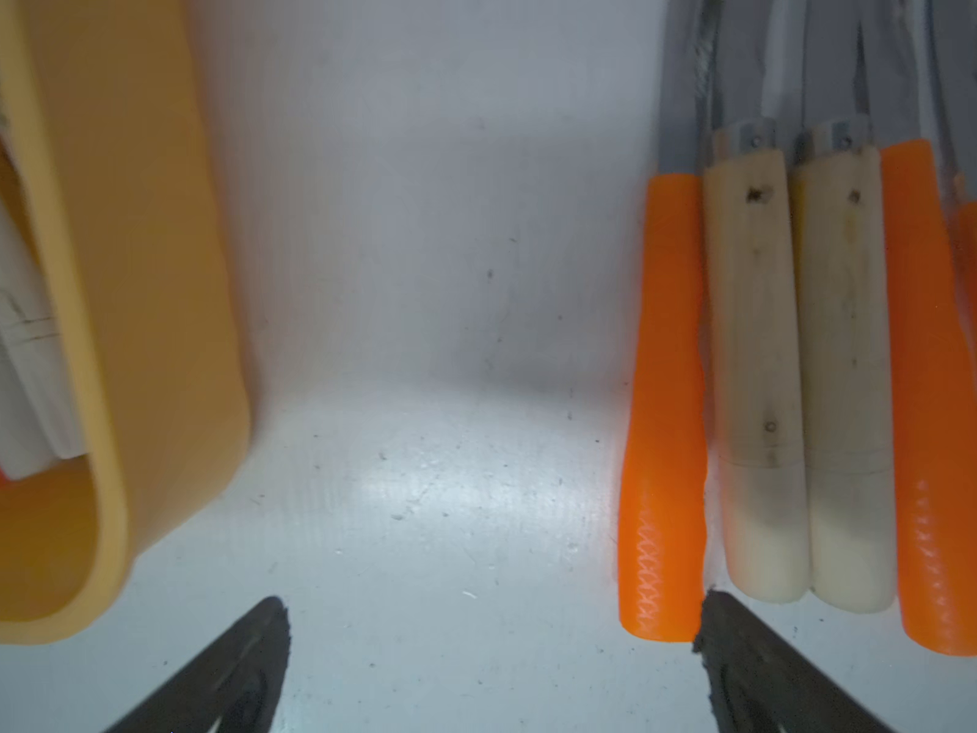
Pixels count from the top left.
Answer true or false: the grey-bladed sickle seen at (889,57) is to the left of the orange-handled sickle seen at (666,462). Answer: false
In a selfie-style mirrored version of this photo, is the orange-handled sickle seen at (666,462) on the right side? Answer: no
